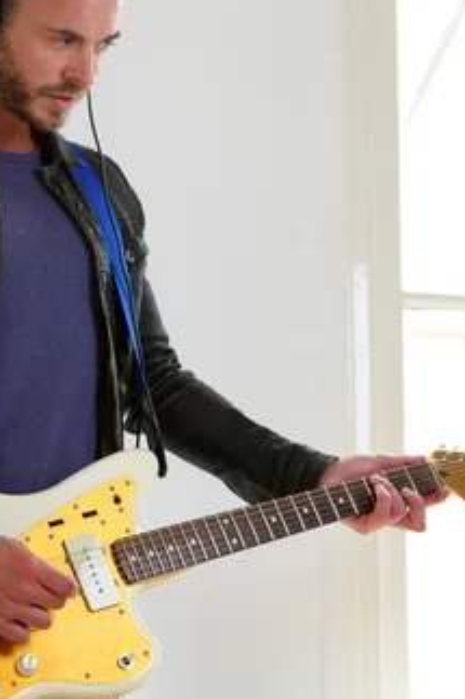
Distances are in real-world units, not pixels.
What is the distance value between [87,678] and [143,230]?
0.71 meters

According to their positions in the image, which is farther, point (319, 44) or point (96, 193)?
point (319, 44)

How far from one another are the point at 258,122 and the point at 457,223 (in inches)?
16.9

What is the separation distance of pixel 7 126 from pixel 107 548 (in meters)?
0.53

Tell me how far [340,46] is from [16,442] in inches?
41.9

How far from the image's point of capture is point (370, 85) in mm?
2423

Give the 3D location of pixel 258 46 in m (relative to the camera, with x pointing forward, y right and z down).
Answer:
(2.38, 0.04, -0.49)

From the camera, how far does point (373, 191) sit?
240 centimetres

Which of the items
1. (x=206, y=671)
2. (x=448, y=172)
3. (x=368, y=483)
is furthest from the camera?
(x=448, y=172)

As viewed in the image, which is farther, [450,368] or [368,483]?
[450,368]

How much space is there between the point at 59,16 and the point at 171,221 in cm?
62

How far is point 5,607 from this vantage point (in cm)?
151

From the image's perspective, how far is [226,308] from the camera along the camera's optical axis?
2.29m

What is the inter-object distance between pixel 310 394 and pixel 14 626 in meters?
0.87

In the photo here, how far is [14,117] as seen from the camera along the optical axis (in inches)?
70.2

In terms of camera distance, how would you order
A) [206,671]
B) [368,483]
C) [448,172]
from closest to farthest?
[368,483]
[206,671]
[448,172]

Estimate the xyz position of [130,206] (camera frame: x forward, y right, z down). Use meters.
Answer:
(1.94, -0.13, -0.19)

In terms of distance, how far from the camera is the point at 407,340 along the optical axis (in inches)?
97.6

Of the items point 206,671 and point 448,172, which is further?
point 448,172

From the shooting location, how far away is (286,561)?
7.36 feet

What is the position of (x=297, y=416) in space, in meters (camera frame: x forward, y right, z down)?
(2.27, 0.10, 0.10)

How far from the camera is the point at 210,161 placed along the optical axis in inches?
91.3

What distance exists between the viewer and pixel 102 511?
1642 millimetres
